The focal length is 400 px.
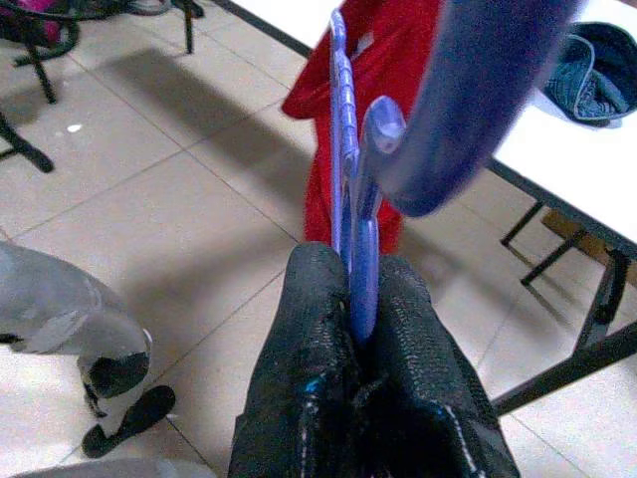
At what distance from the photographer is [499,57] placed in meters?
0.041

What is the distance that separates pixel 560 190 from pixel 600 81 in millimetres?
196

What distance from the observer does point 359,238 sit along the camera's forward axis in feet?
0.228

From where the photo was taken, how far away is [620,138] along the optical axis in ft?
1.688

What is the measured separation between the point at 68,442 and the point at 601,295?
0.985 m

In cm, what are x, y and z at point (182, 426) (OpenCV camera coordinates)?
(-27.8, 38.6, 83.3)

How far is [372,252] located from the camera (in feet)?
0.227

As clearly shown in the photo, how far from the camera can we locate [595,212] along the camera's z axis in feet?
1.353

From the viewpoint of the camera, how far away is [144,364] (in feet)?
2.231

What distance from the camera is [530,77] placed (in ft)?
0.136

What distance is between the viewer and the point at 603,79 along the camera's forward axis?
0.507 metres

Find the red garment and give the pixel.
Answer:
[396,62]

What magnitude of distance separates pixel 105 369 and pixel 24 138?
86.1cm

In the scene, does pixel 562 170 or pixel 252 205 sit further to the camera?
pixel 252 205

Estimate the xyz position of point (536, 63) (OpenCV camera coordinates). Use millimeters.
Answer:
(22, -18, 41)

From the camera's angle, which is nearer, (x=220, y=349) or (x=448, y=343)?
(x=448, y=343)

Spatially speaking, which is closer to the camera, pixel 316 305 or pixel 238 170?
pixel 316 305
